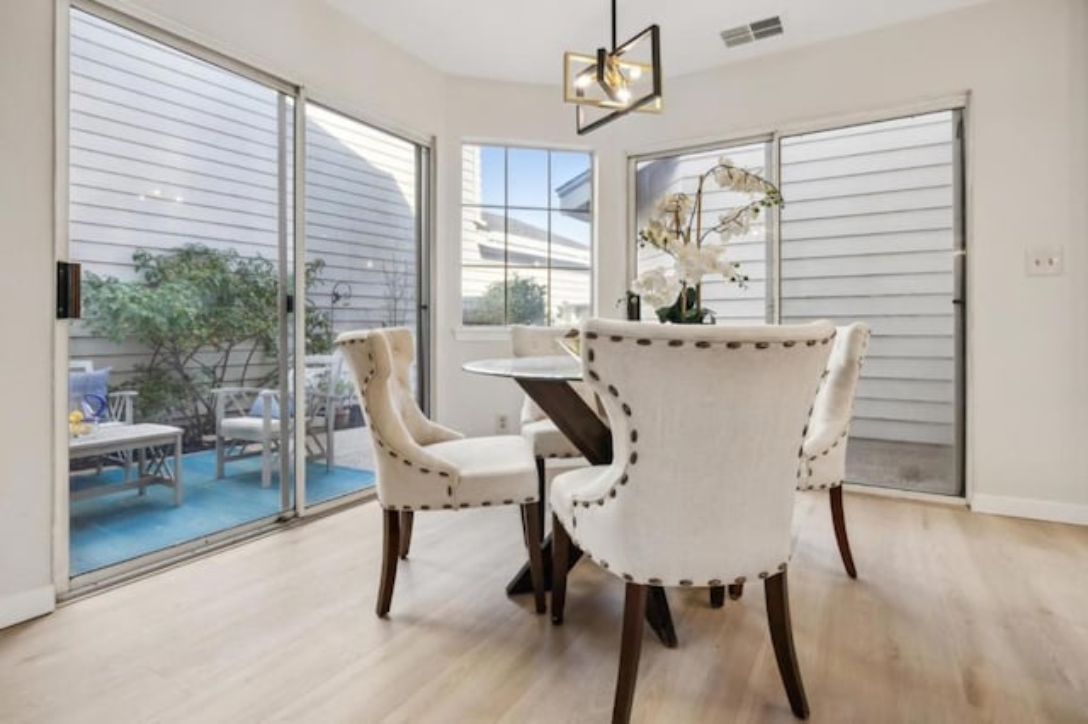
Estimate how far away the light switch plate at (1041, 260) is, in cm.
279.1
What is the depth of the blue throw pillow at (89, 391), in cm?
211.5
